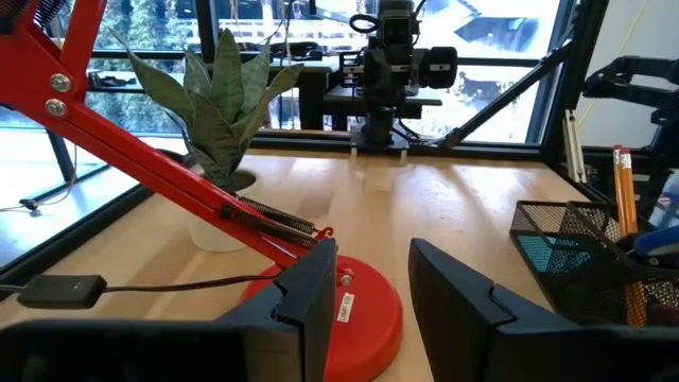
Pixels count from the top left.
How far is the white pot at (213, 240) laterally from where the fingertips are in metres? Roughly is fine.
left by 0.16

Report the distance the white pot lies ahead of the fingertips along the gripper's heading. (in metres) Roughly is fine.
0.27

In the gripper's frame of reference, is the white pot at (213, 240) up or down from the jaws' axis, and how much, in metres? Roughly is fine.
down by 0.13

